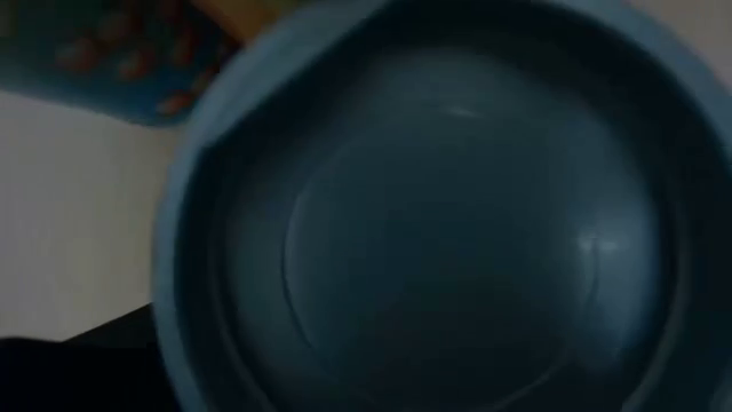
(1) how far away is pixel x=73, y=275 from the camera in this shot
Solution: About 159 millimeters from the camera.
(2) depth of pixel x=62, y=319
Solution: 161 millimeters.
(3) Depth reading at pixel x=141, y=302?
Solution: Roughly 157 millimeters.
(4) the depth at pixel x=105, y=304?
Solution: Depth: 159 millimeters.
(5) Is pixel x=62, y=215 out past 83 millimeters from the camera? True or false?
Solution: true
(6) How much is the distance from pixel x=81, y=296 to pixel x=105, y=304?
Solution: It comes to 11 millimeters.
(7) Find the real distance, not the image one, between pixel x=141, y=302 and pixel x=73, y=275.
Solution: About 33 millimeters apart.
